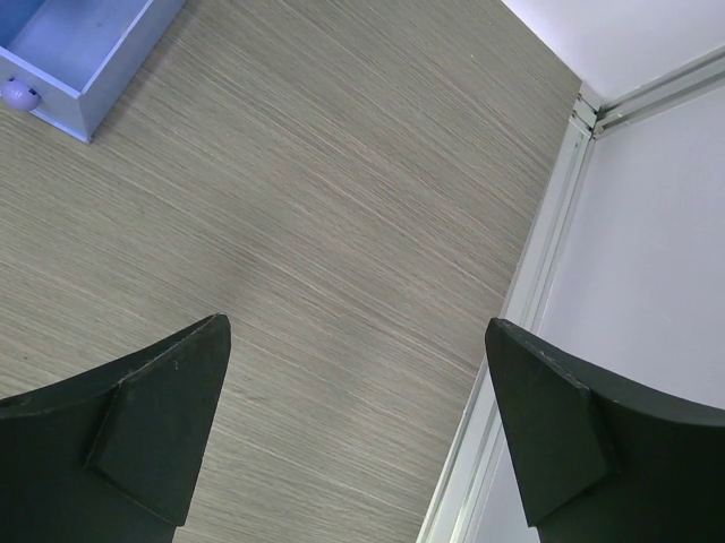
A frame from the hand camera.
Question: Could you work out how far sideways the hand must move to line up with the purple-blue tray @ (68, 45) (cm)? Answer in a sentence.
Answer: Lining my fingers up with the purple-blue tray @ (68, 45) takes a sideways move of 21.2 centimeters left.

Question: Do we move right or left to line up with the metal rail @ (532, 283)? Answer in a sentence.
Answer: For alignment with the metal rail @ (532, 283), the direction of travel is right.

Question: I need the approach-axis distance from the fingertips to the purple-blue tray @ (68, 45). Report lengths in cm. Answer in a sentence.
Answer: To be level with the purple-blue tray @ (68, 45), the gripper must still advance 24.5 centimeters.

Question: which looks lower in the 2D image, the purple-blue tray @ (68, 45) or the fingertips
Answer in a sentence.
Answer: The fingertips are lower in the 2D image.

